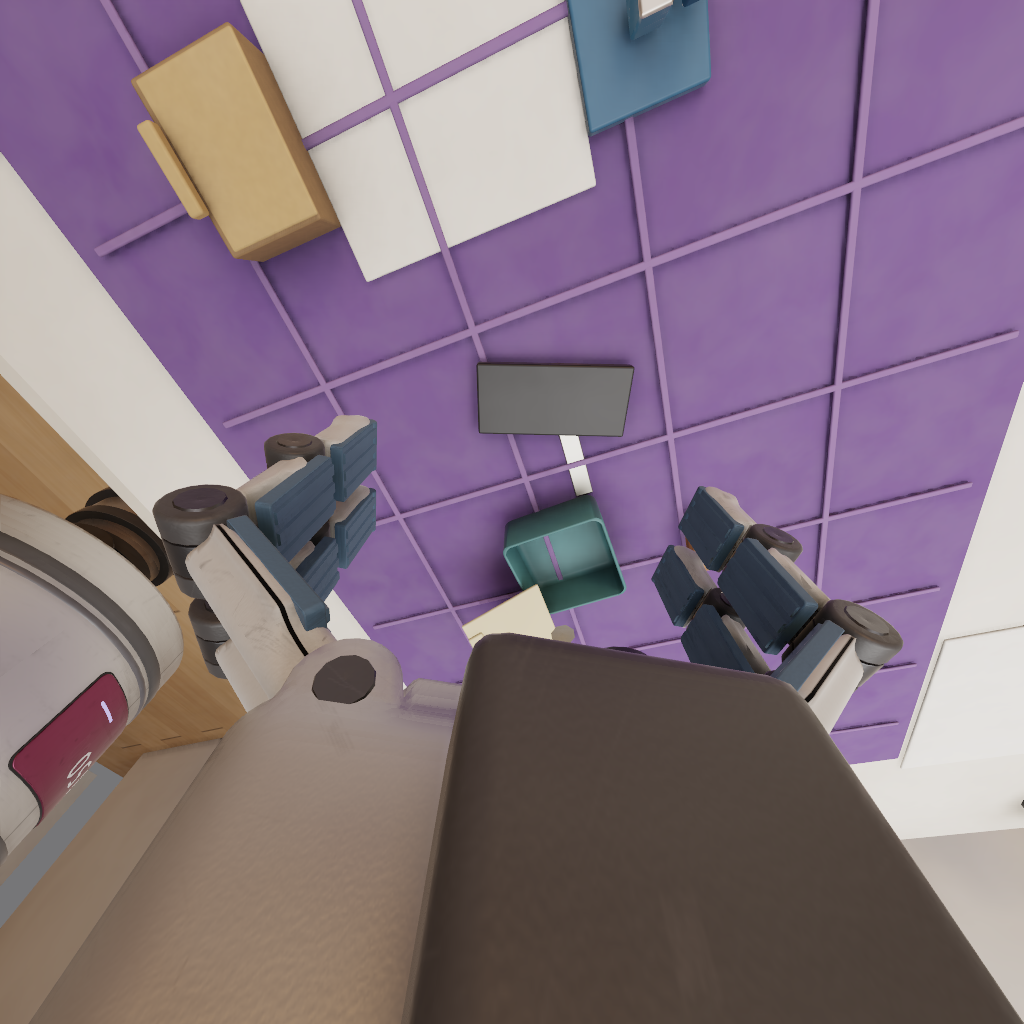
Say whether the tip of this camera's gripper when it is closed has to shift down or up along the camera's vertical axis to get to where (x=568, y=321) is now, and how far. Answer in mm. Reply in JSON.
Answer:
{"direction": "up", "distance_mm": 152}

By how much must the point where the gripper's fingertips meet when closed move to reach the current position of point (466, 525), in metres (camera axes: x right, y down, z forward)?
(-0.056, 0.016, 0.255)

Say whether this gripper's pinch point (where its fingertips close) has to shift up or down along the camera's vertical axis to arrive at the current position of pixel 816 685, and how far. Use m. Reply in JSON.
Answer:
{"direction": "down", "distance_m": 0.033}

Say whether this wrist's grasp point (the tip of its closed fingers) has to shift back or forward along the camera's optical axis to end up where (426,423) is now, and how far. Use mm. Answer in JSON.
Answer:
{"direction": "forward", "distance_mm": 198}

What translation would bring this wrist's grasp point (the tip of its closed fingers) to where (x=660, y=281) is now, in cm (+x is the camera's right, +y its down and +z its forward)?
(10.7, -17.5, 13.8)

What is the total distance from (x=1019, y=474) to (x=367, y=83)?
0.656 m

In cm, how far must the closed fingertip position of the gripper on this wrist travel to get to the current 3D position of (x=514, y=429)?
19.8

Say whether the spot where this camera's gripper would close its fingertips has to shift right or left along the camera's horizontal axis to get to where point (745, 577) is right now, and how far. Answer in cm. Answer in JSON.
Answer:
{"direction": "right", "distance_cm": 6.1}

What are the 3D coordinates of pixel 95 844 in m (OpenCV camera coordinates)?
(-1.911, 1.525, 1.719)

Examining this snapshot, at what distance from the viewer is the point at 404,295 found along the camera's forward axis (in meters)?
0.296

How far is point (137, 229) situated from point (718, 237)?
1.384ft

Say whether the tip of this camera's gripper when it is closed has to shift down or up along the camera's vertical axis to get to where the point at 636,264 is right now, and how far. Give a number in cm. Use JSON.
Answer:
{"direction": "up", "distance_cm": 18.2}

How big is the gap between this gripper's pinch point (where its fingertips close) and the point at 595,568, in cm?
29.6

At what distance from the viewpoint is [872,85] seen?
23.3 centimetres

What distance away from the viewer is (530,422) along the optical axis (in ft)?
1.085

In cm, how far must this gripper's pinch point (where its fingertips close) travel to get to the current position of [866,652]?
10.3

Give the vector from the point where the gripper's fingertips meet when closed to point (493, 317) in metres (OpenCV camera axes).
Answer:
(-0.022, -0.155, 0.153)

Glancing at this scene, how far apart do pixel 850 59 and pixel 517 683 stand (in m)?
0.406

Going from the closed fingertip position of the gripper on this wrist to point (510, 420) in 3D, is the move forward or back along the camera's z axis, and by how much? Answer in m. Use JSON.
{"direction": "forward", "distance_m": 0.181}

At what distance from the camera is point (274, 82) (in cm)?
23.3
